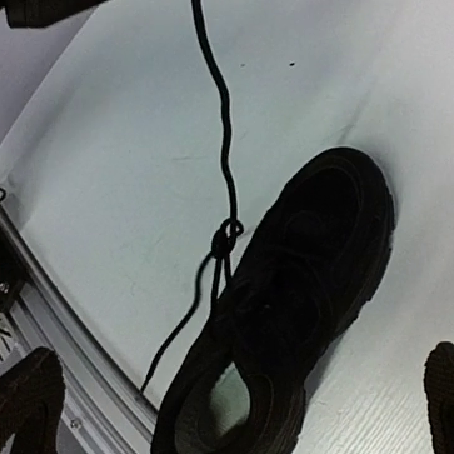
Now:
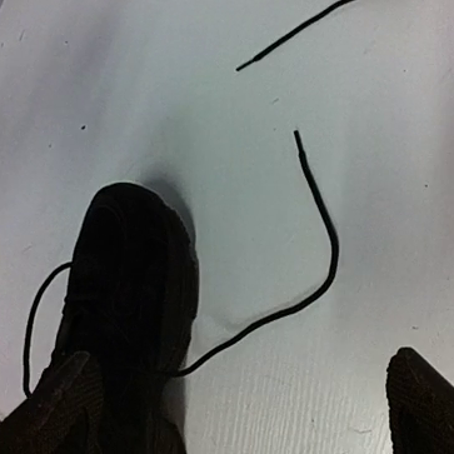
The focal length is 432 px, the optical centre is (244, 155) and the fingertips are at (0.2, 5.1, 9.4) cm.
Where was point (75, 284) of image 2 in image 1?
[285, 236]
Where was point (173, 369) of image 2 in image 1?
[329, 342]
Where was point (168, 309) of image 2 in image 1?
[362, 288]
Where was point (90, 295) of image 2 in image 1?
[305, 254]
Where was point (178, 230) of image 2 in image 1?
[390, 215]
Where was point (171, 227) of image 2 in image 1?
[388, 210]
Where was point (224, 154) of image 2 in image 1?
[447, 161]
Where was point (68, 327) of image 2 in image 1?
[269, 277]
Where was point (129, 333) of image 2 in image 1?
[333, 304]
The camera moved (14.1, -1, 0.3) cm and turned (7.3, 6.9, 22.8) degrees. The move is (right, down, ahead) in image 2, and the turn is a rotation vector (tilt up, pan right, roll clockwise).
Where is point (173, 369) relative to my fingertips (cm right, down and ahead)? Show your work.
Same point in image 1: (329, 342)
Lens distortion: too large to triangulate
Depth by eye ≈ 29.2 cm
Right of the camera ≈ -5.3 cm
Down from the camera ≈ 15.9 cm
From the fingertips = (right, down, depth) − fingertips = (-5.3, 15.9, 29.2) − (0.2, 5.1, 9.4) = (-5.5, 10.8, 19.8) cm
Between the fingers? no
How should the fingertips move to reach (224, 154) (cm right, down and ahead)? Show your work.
Same point in image 1: (447, 161)
Lens distortion: too large to triangulate
Depth by eye ≈ 34.5 cm
Right of the camera = (x − centre x) × depth ÷ focal length = (224 − 244) × 34.5 ÷ 432 = -1.6 cm
Down from the camera = (y − centre y) × depth ÷ focal length = (154 − 155) × 34.5 ÷ 432 = -0.1 cm
From the fingertips = (right, down, depth) − fingertips = (-1.6, -0.1, 34.5) − (0.2, 5.1, 9.4) = (-1.8, -5.2, 25.1) cm
Between the fingers? no
